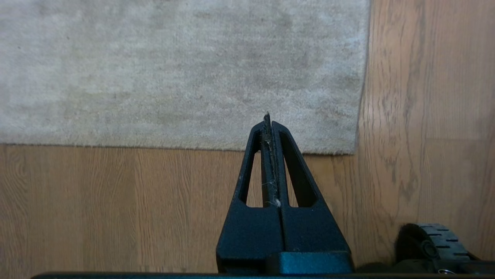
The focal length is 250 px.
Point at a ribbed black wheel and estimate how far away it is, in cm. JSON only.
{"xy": [423, 246], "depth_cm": 39.0}
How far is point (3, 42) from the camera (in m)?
0.534
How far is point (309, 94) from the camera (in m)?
0.520
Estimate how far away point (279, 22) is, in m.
0.514
